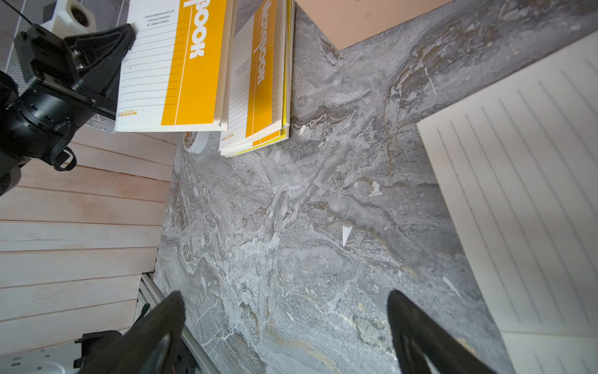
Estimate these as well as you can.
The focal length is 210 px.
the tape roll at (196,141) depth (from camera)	459 millimeters
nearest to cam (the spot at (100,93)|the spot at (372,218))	the spot at (372,218)
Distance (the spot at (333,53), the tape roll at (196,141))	332 millimeters
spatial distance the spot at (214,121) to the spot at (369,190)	156 millimeters
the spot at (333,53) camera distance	257 millimeters
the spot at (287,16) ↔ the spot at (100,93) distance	262 millimeters
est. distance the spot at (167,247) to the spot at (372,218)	531 millimeters
